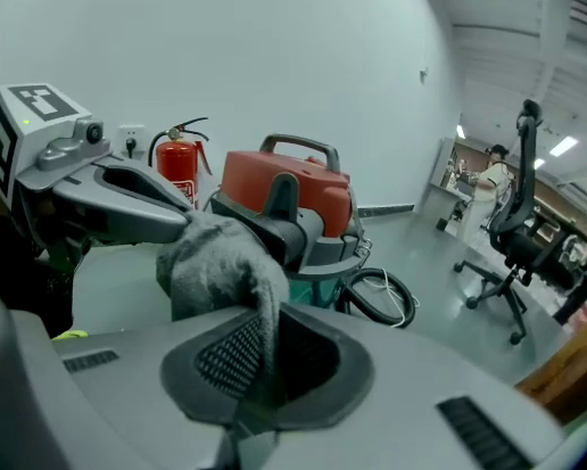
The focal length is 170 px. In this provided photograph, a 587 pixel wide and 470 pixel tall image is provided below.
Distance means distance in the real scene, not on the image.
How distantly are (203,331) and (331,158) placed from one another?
0.25m

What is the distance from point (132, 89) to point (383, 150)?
4.360ft

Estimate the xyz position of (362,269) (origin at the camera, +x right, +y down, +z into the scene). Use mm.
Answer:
(295, 148, 726)

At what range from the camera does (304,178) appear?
170 mm

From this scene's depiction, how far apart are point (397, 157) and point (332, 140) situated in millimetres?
732

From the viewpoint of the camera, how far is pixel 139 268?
0.47 metres

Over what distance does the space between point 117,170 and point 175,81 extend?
0.52 meters

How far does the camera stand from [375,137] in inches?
35.93

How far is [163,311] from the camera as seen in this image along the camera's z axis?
15.70 inches

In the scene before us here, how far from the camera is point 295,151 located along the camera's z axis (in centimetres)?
69.0

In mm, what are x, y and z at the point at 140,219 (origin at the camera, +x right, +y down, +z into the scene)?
(-97, -8, 84)

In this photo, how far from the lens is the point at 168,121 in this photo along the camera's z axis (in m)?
0.39

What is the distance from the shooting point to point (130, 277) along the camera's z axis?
0.43 meters

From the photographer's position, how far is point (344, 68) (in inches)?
22.43

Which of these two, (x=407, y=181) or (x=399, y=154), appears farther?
(x=407, y=181)

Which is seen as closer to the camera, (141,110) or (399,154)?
(141,110)

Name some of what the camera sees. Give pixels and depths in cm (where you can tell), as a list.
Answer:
- vacuum cleaner (287, 186): 15.6 cm
- bunched cloth (220, 265)

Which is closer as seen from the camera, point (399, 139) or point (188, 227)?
point (188, 227)
